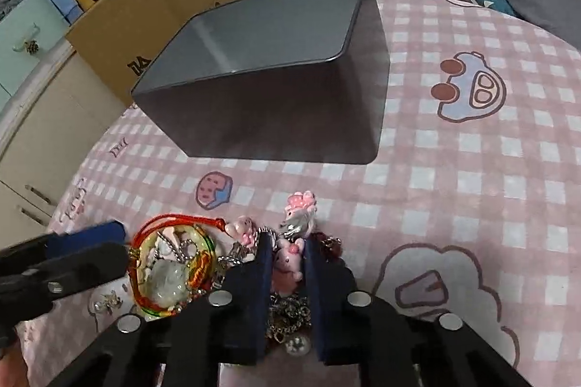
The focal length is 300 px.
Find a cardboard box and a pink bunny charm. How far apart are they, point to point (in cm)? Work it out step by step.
Cardboard box: pixel (124, 31), depth ≈ 68.9 cm
Pink bunny charm: pixel (288, 259), depth ≈ 12.0 cm
Gap in the image plane ≈ 62.2 cm
Depth gap = 68.9 - 12.0 = 56.9 cm
Distance = √(gap in the image plane² + depth gap²) = √(62.2² + 56.9²) = 84.3 cm
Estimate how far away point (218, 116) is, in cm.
15.5
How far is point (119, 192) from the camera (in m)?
0.228
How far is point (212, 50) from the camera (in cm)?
15.0
